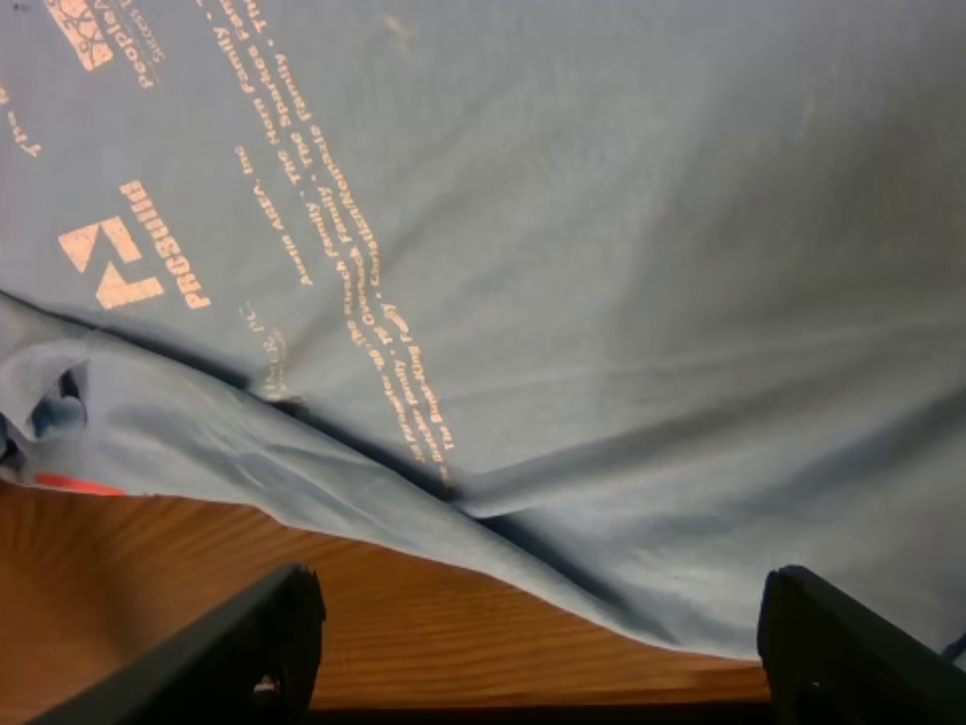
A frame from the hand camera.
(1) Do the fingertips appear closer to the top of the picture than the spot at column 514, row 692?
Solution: Yes.
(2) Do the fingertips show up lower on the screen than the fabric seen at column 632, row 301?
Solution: Yes.
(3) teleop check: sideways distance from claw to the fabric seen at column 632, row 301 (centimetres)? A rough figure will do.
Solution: Maybe 3 centimetres to the right.
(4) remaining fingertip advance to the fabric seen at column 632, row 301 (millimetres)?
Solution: 133 millimetres along the approach axis.
